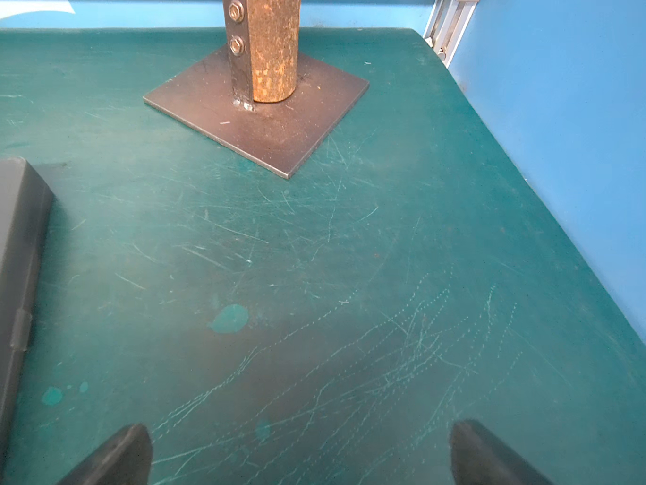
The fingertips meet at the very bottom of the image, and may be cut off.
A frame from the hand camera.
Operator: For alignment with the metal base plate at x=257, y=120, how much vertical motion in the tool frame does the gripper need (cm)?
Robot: Offset is 7.2 cm up.
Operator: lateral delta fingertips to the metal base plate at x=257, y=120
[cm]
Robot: Should be 3.2 cm left.
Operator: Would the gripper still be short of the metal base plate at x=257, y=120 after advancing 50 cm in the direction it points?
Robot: no
